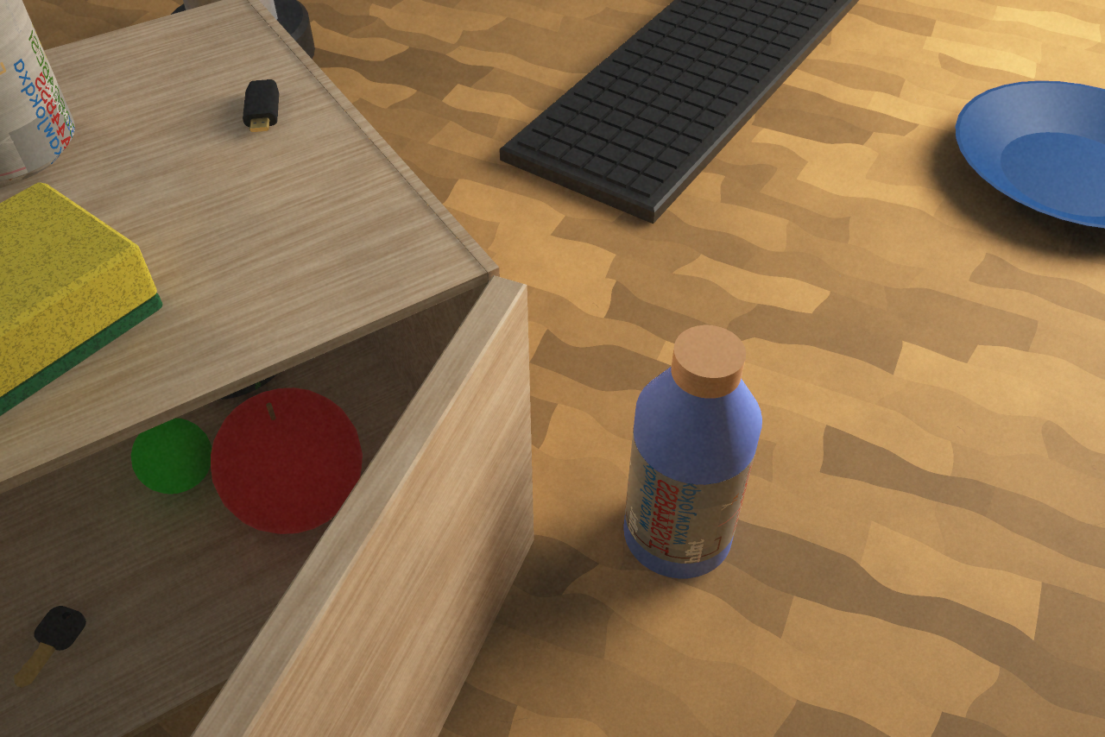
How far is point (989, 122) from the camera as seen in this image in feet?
2.398

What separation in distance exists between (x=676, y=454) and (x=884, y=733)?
161 millimetres

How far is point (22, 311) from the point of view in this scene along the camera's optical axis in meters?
0.315

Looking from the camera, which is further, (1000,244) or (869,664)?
(1000,244)

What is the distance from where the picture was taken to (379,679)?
1.114ft

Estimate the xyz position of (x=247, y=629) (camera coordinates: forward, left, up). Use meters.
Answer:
(0.468, 0.146, -0.125)

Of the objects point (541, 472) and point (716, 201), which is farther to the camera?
point (716, 201)

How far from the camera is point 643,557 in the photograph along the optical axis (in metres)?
0.492

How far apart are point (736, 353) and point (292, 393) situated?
0.221 m

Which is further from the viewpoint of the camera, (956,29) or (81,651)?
(956,29)

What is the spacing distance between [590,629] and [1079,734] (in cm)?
22.5

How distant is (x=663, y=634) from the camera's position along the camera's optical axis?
0.472 m

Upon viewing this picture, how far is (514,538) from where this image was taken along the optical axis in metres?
0.463

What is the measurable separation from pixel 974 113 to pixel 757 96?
15.9 cm

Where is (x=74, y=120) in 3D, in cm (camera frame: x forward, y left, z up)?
(43.7, 21.4, 11.1)

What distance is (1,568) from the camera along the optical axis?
1.609 feet

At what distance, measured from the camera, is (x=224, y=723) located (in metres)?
0.256
